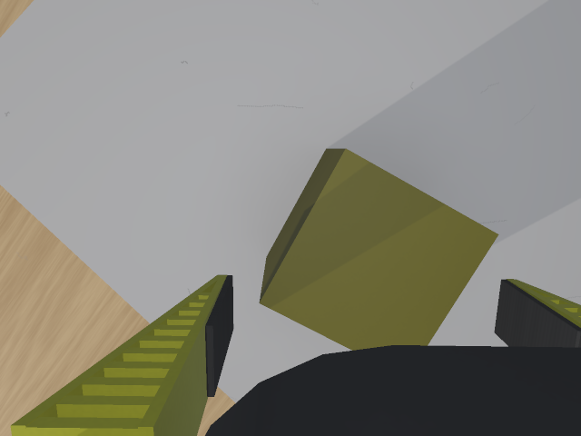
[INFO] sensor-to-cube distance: 11.4 cm
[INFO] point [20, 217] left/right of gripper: Left
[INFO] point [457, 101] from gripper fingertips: 9.2 cm
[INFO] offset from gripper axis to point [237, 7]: 4.1 cm to the left / 9.5 cm up
